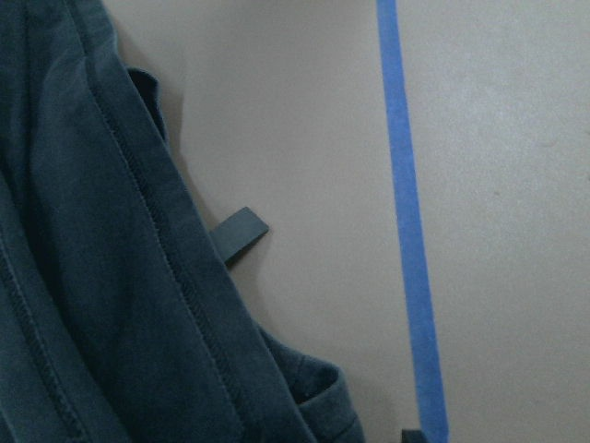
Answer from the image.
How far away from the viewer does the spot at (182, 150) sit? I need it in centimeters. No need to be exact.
The camera is 22 cm from the spot at (182, 150).

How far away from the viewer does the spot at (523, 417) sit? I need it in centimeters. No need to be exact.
The camera is 15 cm from the spot at (523, 417).

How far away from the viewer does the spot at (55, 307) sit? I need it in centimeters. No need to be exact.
The camera is 18 cm from the spot at (55, 307).

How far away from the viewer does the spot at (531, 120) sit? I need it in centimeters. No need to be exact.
The camera is 19 cm from the spot at (531, 120).

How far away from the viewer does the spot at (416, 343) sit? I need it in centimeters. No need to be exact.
The camera is 17 cm from the spot at (416, 343).

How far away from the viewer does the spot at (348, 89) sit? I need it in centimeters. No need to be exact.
The camera is 21 cm from the spot at (348, 89).

